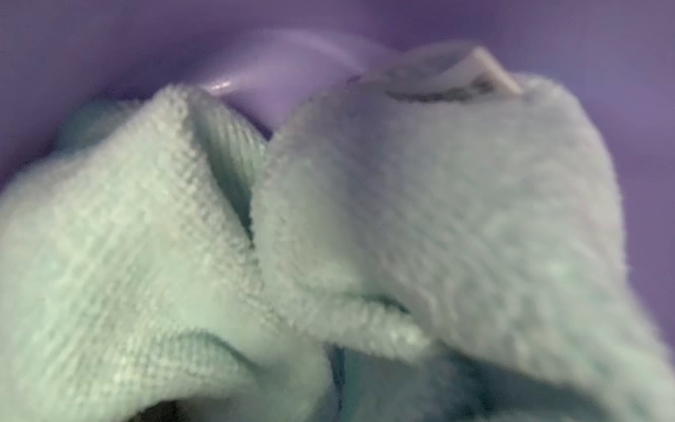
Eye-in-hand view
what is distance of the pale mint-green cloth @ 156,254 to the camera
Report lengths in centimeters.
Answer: 7.3 centimetres.
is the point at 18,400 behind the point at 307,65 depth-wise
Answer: No.
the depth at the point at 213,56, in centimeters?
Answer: 9.5 centimetres.
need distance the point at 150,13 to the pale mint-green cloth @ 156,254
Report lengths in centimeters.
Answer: 5.0 centimetres.
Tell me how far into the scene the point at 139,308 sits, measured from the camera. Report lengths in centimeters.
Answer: 7.4 centimetres.
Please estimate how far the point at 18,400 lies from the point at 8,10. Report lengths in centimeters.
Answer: 6.9 centimetres.
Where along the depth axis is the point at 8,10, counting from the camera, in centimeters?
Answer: 6.3 centimetres.
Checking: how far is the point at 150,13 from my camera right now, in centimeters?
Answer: 7.9 centimetres.
